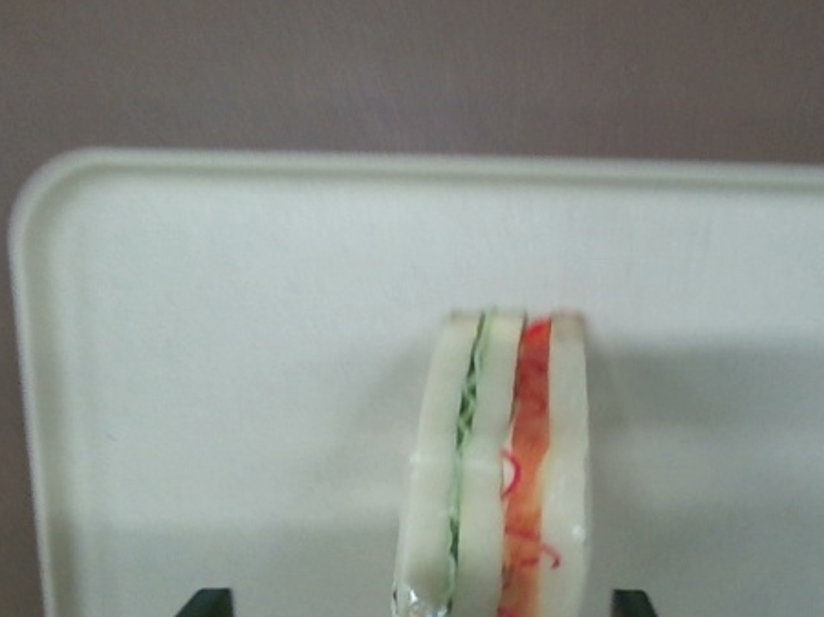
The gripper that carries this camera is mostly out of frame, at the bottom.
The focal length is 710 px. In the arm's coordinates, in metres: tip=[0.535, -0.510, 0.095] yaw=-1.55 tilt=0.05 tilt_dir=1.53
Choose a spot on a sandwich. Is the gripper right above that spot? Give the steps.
Sandwich: pixel (493, 562)
Spot straight below the gripper: (434, 582)
Error right in the image ≈ 0.014 m
Error up in the image ≈ 0.004 m
Image right, in the arm's axes = (cos(yaw), sin(yaw)) = (cos(-1.55), sin(-1.55)) = (0.021, -1.000)
Image up, in the arm's axes = (-sin(yaw), cos(yaw)) = (1.000, 0.021)
Move = error right · image right + error up · image up = 0.014 · (0.021, -1.000) + 0.004 · (1.000, 0.021) = (0.004, -0.014) m
New position = tip + move = (0.535, -0.510) + (0.004, -0.014) = (0.539, -0.524) m
Distance to move = √(0.004² + (-0.014)²) = 0.015 m
Lined up (within 0.02 m)? 0.015 < 0.02, so yes
